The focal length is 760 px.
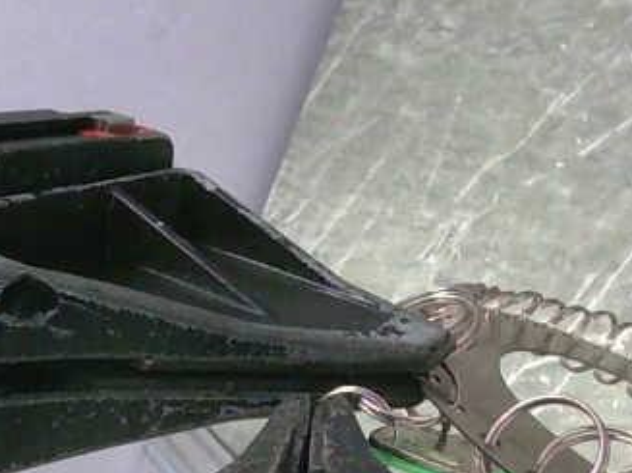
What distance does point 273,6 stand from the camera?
75.0 centimetres

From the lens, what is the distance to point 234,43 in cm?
73.9

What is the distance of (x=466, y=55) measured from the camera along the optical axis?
24.35 inches

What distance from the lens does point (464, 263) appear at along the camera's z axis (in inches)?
22.59

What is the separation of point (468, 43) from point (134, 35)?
286 millimetres

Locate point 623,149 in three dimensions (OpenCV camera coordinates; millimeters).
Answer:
(202, -57, 500)

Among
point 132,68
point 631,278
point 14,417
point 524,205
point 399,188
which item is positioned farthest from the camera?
point 132,68

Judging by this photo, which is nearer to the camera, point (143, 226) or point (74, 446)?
point (74, 446)

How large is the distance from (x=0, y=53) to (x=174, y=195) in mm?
505

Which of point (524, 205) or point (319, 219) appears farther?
point (319, 219)

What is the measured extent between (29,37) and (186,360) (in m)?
0.563

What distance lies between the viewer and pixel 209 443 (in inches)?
29.70

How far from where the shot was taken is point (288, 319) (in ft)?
0.513

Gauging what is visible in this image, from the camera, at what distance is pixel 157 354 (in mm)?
139

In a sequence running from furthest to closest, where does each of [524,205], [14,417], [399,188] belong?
[399,188] > [524,205] > [14,417]

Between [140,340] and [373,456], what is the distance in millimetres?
50

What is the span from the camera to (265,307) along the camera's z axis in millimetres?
157

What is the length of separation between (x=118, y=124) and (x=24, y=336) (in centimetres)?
6.6

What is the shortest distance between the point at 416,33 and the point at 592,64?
0.177 m

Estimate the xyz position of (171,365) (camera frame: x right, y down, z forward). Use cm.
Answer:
(-2.7, 2.4, 14.2)

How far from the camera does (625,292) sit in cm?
47.7

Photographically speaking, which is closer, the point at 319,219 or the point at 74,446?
the point at 74,446

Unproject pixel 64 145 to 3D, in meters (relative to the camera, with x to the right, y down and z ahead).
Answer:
(-0.053, -0.019, 0.164)
